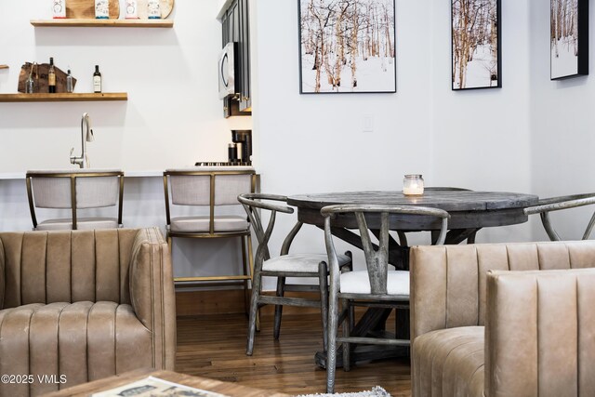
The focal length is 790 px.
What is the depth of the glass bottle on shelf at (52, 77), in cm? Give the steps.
Edges: (52, 57), (51, 93)
Physical size ≈ 30.6 cm
Size in the image = √((52 - 51)² + (93 - 57)²) = 36 px
Distance = focal length × physical size / size in the image = 790 × 30.6 / 36 = 671.5 cm
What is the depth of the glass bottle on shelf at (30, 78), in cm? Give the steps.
Edges: (31, 63), (31, 93)
Physical size ≈ 25.5 cm
Size in the image = 93 - 63 = 30 px
Distance = focal length × physical size / size in the image = 790 × 25.5 / 30 = 671.5 cm
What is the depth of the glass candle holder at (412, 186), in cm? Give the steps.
Edges: (402, 185), (424, 185)
Physical size ≈ 10.7 cm
Size in the image = 424 - 402 = 22 px
Distance = focal length × physical size / size in the image = 790 × 10.7 / 22 = 384.2 cm
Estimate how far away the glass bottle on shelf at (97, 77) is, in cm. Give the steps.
Edges: (97, 64), (97, 93)
Physical size ≈ 24.2 cm
Size in the image = 93 - 64 = 29 px
Distance = focal length × physical size / size in the image = 790 × 24.2 / 29 = 659.2 cm
